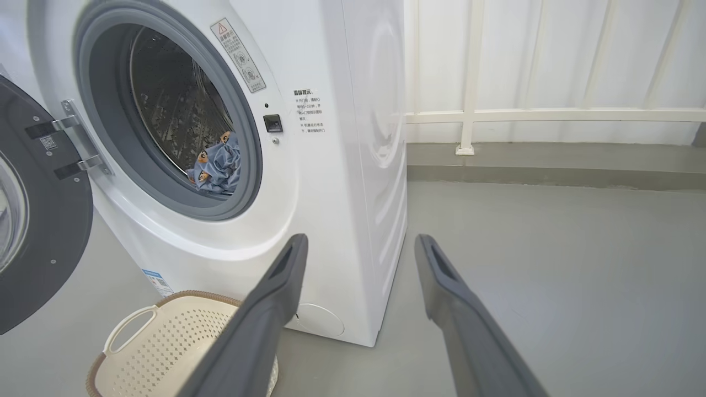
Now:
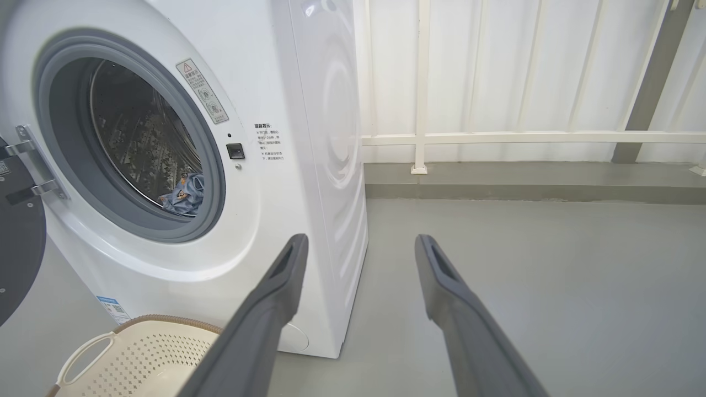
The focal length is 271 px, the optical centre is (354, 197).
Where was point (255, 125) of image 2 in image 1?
[294, 92]
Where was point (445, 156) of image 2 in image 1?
[494, 137]
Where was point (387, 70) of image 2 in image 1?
[433, 40]
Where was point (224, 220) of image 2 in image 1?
[261, 199]
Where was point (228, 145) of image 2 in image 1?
[265, 117]
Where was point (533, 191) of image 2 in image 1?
[597, 176]
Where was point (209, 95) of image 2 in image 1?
[245, 59]
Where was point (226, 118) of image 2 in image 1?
[263, 85]
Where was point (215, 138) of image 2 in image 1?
[251, 109]
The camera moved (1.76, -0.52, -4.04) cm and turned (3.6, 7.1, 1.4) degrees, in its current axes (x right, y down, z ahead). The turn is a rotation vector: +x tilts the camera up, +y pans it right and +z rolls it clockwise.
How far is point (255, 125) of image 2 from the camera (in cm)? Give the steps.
Match in image 1: (294, 92)
Lens distortion: small
Without the rotation = (294, 92) rotated by (-3.6, -7.1, -1.4) degrees = (257, 110)
Disparity in y = 110 - 125 = -15 px
Pixels from centre = 110 - 197 = -87 px
Depth = (focal length * move down - pixels from centre * move ahead) / disparity = (271 * (-0.52) - (-87) * (-4.04)) / (-15) = (-140.92 - 351.48) / (-15) = -492.4 / (-15) = 32.8 cm
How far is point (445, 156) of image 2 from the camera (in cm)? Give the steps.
Match in image 1: (494, 137)
Lens distortion: small
Without the rotation = (494, 137) rotated by (-3.6, -7.1, -1.4) degrees = (451, 155)
Disparity in x = 451 - 445 = 6 px, too small to triangulate
Estimated depth: about 122.7 cm
